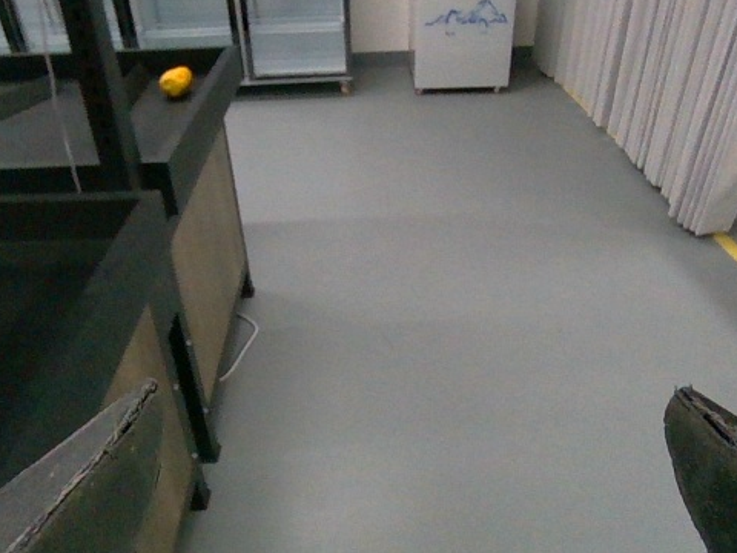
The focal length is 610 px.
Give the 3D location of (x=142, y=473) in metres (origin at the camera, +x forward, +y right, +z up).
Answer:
(0.091, -0.034, -0.029)

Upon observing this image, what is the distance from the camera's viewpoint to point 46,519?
0.07 meters

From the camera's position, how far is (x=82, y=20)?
803 mm

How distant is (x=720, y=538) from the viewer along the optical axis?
0.09 metres

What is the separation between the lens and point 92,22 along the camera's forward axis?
2.640 ft

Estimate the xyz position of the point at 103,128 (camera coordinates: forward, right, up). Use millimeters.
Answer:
(868, -380, 213)

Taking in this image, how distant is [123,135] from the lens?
0.88m

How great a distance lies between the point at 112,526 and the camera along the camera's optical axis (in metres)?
0.08

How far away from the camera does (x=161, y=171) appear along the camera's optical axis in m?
0.92

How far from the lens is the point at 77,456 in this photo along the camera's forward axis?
3.10 inches

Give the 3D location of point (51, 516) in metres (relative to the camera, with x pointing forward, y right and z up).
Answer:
(0.070, -0.036, -0.028)

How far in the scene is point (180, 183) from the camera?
949 millimetres
